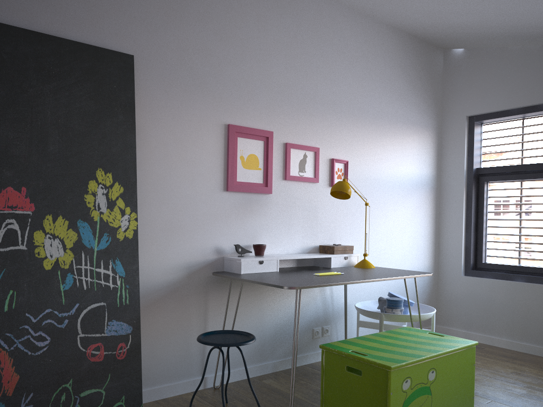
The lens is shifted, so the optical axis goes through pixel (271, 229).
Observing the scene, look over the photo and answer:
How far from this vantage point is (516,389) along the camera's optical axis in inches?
123

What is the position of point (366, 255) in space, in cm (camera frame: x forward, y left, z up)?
(354, -72, -20)

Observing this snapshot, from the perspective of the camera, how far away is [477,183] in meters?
4.52

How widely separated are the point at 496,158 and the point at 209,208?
293 centimetres

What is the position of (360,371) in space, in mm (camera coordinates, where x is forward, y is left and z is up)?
(2749, -523, -834)

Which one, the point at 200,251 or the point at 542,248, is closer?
the point at 200,251

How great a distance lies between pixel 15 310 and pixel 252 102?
194cm

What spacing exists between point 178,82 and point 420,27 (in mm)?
2334

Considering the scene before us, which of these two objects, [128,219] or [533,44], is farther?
[533,44]

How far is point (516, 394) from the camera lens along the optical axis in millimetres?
3042

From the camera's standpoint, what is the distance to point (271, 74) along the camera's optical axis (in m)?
3.31

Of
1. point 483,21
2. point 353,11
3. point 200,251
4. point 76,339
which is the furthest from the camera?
point 353,11

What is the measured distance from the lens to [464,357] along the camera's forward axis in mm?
2630

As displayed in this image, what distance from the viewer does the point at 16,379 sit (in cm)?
217

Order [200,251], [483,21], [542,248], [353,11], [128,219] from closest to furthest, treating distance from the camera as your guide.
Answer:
[128,219] → [200,251] → [483,21] → [353,11] → [542,248]

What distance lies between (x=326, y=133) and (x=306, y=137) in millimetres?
216

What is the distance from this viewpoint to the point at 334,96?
3.71 metres

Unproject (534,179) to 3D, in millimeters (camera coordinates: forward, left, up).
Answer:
(4134, -2314, 440)

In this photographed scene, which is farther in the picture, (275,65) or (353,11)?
(353,11)

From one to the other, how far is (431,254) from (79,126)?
3459 mm

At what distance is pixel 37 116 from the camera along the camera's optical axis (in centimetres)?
231

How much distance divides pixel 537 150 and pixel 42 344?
4117 millimetres

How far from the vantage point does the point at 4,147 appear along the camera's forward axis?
2.21 meters
